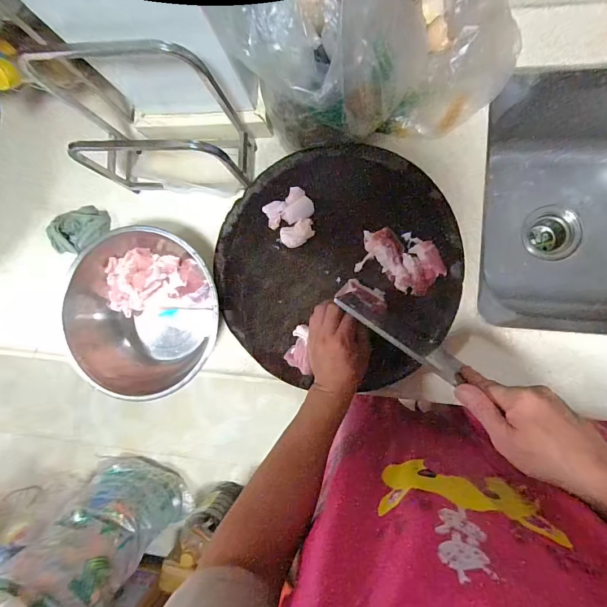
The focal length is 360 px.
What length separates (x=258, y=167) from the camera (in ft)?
1.98

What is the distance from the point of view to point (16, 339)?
2.641 ft

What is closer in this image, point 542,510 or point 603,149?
point 542,510

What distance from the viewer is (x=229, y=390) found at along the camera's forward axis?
1.57 meters

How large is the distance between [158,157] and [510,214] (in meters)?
0.68

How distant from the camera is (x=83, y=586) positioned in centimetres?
105.1

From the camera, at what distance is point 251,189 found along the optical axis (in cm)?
55.3

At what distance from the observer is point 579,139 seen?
69.2 cm

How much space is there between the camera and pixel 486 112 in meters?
0.53

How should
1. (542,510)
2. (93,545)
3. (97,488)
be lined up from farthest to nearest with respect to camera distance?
(97,488) > (93,545) > (542,510)

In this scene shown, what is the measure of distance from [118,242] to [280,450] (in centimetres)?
41.5

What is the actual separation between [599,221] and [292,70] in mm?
679

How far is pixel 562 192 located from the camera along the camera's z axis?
0.72 meters

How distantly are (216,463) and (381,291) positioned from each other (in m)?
1.31

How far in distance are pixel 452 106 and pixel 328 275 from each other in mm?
309

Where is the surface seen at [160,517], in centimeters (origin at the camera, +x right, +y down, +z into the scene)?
(-55.0, 82.1, 137.6)

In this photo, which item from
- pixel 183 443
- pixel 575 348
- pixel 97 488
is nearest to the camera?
pixel 575 348

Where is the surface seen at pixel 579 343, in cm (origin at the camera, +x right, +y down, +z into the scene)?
(39.7, 5.8, 51.5)

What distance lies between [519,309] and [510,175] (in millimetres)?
274

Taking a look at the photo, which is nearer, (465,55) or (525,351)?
(465,55)

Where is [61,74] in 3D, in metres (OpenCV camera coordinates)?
(-0.341, -0.322, 0.503)

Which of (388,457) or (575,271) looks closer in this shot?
(388,457)

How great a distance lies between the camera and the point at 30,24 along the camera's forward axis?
418 mm
